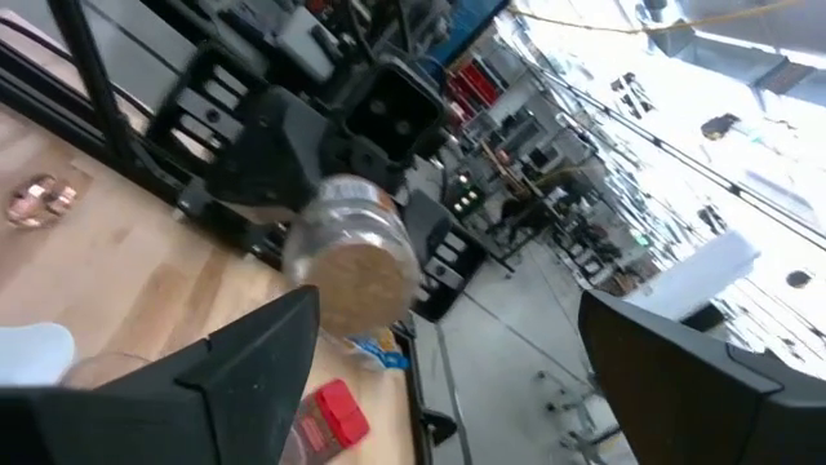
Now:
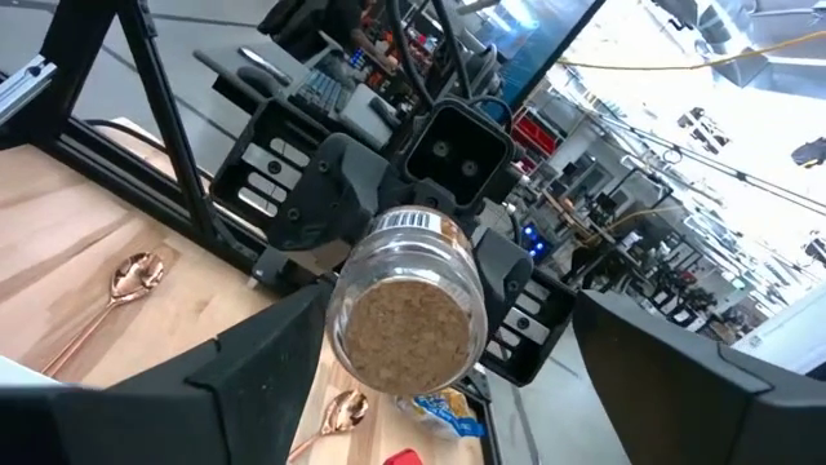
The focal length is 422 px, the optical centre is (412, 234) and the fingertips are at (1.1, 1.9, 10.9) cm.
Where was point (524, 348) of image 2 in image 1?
[439, 291]
